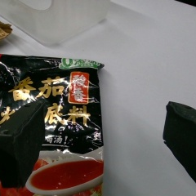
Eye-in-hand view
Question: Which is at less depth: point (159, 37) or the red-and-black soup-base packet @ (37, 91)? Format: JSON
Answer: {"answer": "red-and-black soup-base packet @ (37, 91)"}

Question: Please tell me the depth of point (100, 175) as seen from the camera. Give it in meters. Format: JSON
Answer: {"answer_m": 0.115}

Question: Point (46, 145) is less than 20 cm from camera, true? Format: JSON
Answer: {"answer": true}

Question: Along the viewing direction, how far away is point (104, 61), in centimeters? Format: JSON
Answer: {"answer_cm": 22.7}

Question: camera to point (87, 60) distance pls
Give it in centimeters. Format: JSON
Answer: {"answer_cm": 17.7}

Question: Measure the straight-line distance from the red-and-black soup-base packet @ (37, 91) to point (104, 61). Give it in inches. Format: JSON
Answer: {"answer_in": 4.2}

